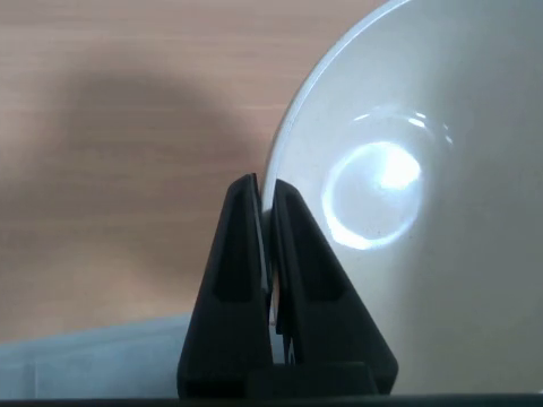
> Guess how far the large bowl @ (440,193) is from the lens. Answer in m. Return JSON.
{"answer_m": 0.184}
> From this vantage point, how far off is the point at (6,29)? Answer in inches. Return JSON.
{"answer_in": 10.0}
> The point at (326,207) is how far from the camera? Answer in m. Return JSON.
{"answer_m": 0.169}
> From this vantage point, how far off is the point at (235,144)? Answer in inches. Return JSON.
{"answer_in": 11.2}
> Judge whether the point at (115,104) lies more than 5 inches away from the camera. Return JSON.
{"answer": true}
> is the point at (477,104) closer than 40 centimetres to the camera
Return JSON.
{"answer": true}
